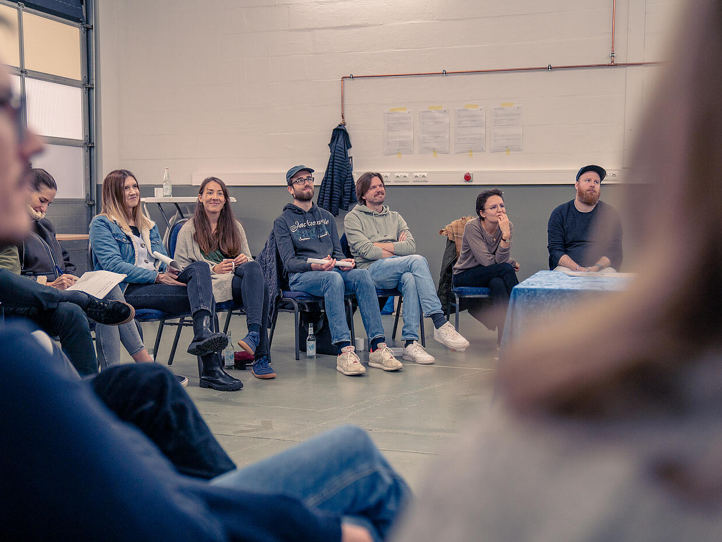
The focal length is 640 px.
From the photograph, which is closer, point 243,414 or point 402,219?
point 243,414

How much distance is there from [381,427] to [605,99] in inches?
158

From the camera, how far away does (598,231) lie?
42 cm

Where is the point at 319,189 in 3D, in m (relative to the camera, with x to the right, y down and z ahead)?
(-0.39, -0.77, 6.08)

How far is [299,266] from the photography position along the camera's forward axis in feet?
13.3

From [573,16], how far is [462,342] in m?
3.14

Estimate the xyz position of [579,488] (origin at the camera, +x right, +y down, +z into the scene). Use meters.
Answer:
(0.09, 0.09, 0.28)

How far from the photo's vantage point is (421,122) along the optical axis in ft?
19.3

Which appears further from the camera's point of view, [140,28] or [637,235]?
[140,28]

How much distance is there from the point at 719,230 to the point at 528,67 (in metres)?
5.75

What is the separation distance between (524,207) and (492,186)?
13.4 inches

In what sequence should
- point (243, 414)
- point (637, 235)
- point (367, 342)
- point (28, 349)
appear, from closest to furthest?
point (637, 235) < point (28, 349) < point (243, 414) < point (367, 342)

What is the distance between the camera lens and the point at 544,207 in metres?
5.59

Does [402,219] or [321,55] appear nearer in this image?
[402,219]

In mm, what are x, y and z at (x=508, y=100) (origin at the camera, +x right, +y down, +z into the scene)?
(1309, -1511, 5676)

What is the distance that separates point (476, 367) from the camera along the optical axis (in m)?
3.78

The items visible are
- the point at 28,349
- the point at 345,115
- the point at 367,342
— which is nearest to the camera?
the point at 28,349

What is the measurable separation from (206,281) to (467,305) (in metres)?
1.89

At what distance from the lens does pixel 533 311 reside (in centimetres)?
176

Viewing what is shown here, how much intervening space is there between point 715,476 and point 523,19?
594 centimetres

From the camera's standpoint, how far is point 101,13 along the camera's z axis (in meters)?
6.45

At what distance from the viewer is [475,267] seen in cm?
438

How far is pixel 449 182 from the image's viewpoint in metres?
5.80
